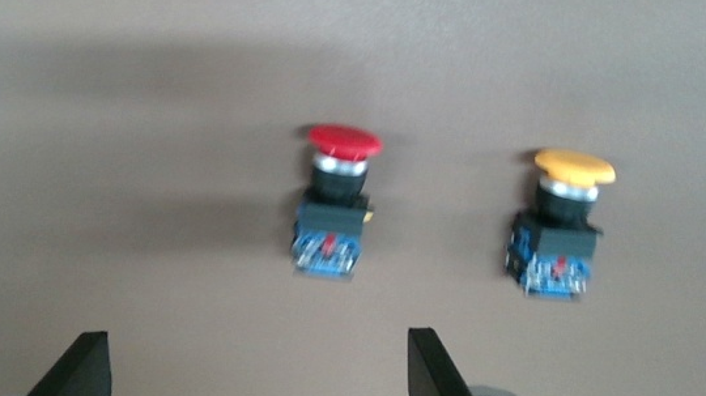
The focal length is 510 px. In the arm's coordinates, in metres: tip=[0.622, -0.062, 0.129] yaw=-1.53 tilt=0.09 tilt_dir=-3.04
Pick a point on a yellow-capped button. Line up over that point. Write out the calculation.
Yellow-capped button: pixel (581, 170)
Going straight down, the gripper lands at: (269, 210)
Offset right in the picture ≈ 0.160 m
Offset up in the picture ≈ 0.029 m
Picture right, in the arm's axes = (cos(yaw), sin(yaw)) = (cos(-1.53), sin(-1.53)) = (0.041, -0.999)
Picture up, in the arm's axes = (-sin(yaw), cos(yaw)) = (0.999, 0.041)
Move = offset right · picture right + offset up · picture up = 0.160 · (0.041, -0.999) + 0.029 · (0.999, 0.041) = (0.036, -0.159) m
Target = tip + move = (0.622, -0.062) + (0.036, -0.159) = (0.658, -0.221) m
Distance to move = √(0.036² + (-0.159)²) = 0.163 m
Lined up to begin with (within 0.02 m)? 0.163 ≥ 0.02, so no
